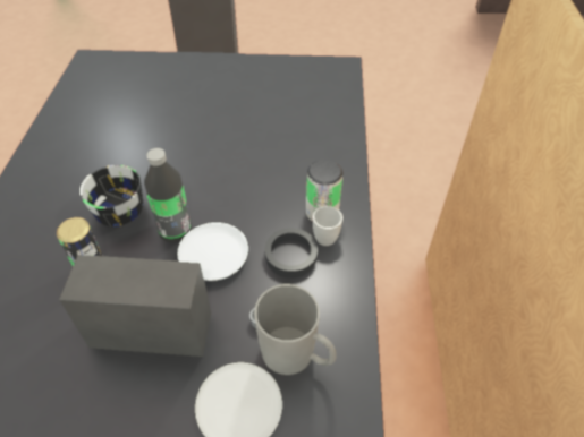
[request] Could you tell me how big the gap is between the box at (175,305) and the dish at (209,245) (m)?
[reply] 0.055
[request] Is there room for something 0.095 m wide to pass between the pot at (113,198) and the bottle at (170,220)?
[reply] no
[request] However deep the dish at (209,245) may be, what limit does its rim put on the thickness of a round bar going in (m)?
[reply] 0.127
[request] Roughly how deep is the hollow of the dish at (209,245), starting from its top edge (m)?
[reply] 0.016
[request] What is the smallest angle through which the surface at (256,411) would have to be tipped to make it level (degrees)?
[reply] 0
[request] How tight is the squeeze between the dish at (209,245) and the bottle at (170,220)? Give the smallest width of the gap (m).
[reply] 0.008
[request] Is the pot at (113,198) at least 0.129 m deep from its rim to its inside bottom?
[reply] no
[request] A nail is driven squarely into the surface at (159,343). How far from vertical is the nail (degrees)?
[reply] 90
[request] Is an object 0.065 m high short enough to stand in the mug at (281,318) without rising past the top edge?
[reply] yes
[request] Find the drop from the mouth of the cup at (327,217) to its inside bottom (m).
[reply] 0.061
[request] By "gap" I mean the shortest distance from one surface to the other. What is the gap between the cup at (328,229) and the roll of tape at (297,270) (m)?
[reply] 0.007
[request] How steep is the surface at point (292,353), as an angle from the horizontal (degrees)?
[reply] 88
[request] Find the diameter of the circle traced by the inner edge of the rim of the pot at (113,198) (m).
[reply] 0.114
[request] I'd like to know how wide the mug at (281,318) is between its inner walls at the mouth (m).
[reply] 0.090
